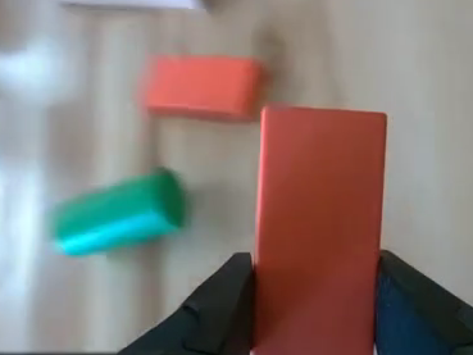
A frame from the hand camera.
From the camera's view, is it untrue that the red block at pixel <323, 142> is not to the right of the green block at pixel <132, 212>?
yes
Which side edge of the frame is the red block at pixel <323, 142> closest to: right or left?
right
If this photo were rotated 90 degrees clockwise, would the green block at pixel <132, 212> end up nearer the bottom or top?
top
